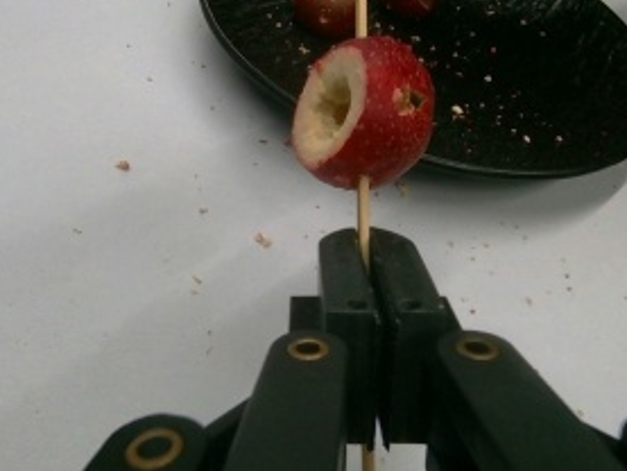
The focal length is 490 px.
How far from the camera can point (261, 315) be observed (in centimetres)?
14.0

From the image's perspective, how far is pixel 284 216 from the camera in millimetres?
164

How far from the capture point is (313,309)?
87 mm

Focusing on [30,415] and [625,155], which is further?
[625,155]

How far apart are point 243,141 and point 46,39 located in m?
0.094

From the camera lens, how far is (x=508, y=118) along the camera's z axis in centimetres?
20.0

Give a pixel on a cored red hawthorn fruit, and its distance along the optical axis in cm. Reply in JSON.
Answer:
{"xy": [365, 112], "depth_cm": 8.6}

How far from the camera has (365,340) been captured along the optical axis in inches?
3.08

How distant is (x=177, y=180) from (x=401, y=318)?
112 mm

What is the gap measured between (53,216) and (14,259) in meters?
0.017

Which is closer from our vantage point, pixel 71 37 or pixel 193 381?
pixel 193 381

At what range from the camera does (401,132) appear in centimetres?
8.7

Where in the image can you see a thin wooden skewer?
(365,213)

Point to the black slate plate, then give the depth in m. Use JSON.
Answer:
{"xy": [553, 96], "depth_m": 0.217}

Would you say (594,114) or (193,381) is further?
(594,114)

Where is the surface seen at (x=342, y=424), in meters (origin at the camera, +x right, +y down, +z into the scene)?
(0.003, 0.023, 0.058)

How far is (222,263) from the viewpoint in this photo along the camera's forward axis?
14.9 cm

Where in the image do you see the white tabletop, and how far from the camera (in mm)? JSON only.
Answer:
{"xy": [1, 198], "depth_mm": 149}

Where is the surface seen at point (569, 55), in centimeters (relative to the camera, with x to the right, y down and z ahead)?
(12.4, -8.7, 23.8)

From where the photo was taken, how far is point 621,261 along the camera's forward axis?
17.9 cm
